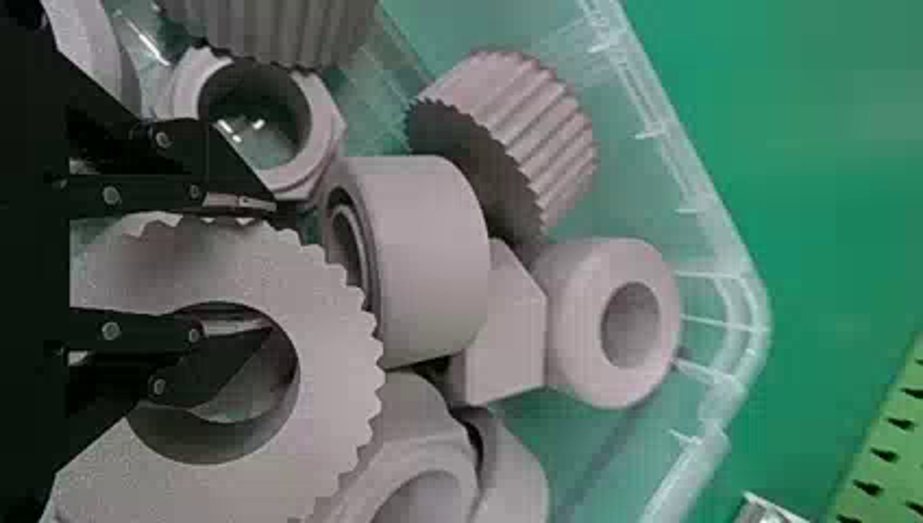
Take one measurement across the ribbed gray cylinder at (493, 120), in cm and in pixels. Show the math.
Real span ≈ 9.1 cm
Edge pixels: (446, 73), (574, 201)
Span in pixels = sqrt((574 - 446)^2 + (201 - 73)^2) = 181 px
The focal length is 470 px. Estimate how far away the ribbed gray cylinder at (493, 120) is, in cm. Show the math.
Distance from the camera = focal length * real span / span in pixels = 470 * 9.1 / 181 = 23.6 cm
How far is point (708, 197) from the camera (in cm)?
23.7
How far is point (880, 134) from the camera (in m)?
0.582
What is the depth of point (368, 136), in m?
0.293
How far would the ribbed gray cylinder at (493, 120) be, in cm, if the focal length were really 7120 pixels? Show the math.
Distance from the camera = focal length * real span / span in pixels = 7120 * 9.1 / 181 = 358.0 cm
